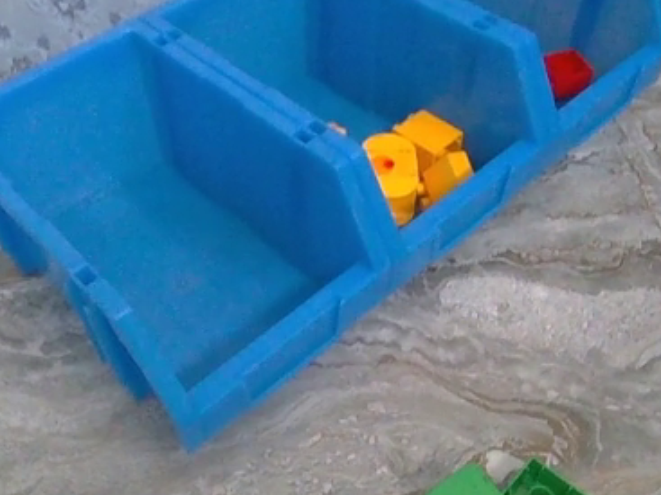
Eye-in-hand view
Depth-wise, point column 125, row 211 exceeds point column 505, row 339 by 6.8 centimeters.
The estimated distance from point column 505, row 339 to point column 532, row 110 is 14.5 centimeters.
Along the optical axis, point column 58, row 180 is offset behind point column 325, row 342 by 7.7 centimeters.
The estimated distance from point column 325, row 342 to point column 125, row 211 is 19.5 centimeters.
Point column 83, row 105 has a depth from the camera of 46.9 centimeters.
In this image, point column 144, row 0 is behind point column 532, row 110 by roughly 12.1 centimeters.
